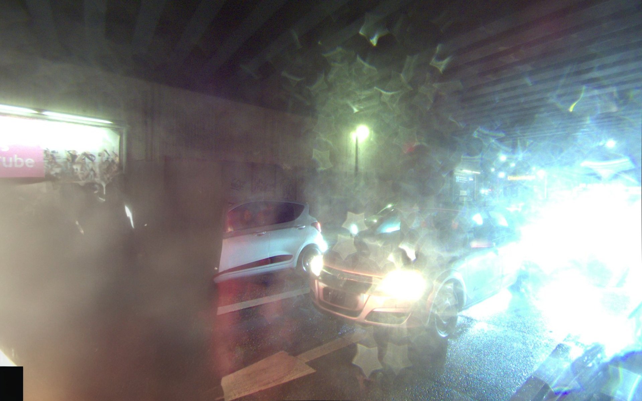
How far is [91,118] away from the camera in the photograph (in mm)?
8639

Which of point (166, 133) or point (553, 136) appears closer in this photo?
point (166, 133)

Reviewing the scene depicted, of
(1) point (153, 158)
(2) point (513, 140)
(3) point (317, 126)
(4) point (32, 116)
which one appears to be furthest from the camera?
(2) point (513, 140)

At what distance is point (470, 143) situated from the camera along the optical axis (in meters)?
24.2

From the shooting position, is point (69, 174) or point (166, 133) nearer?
point (69, 174)

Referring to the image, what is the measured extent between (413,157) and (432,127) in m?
2.28

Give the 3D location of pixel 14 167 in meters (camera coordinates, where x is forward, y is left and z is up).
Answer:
(8.08, 7.37, 0.68)

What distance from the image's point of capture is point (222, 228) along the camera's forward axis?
510 centimetres

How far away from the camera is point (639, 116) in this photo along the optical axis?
15.2 metres

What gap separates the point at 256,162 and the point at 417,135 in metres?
12.6

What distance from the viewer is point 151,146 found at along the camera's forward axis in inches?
405

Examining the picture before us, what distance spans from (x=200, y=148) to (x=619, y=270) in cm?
1159

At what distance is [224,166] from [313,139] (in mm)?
4449

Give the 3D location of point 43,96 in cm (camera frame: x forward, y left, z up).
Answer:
(850, 699, 248)

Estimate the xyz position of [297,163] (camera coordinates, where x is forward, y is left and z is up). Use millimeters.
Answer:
(14152, 810, 1346)

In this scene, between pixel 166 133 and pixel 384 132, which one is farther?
pixel 384 132

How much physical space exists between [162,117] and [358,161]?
30.8 ft

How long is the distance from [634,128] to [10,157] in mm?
26554

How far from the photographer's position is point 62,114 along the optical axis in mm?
8254

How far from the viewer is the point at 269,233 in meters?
5.79

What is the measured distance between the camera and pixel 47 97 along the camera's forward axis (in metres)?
8.56

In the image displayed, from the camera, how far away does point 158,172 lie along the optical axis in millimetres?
10435

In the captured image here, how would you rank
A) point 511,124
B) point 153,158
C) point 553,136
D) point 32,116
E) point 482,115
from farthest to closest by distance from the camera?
1. point 553,136
2. point 511,124
3. point 482,115
4. point 153,158
5. point 32,116
